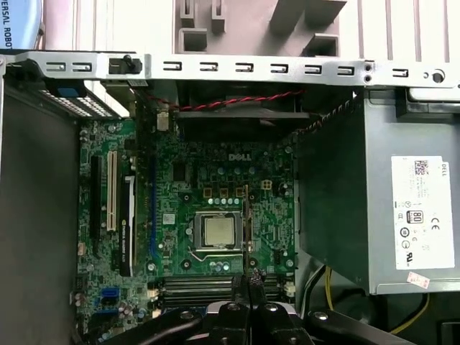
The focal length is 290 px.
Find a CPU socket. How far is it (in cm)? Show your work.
Pixel: (218, 229)
Opposite edges: (193, 231), (242, 231)
Size in pixels = 242 - 193 = 49 px
Actual size ≈ 5.5 cm
Depth = focal length * actual size / size in pixels = 290 * 5.5 / 49 = 32.6 cm
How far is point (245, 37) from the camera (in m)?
0.347
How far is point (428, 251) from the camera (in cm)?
19.3
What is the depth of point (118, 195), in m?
0.303
